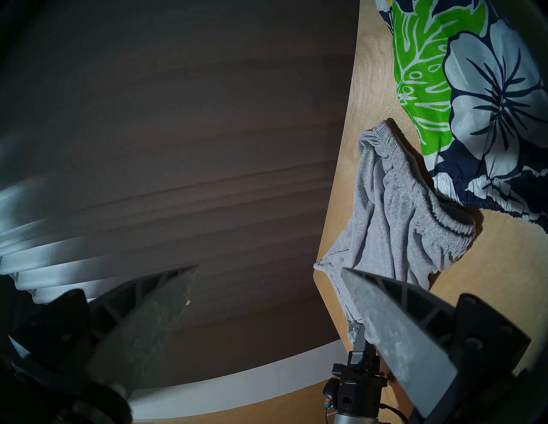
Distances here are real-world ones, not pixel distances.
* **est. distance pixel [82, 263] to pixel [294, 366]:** 1446 mm
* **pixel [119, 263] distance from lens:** 1136 mm
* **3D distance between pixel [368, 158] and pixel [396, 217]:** 93 mm
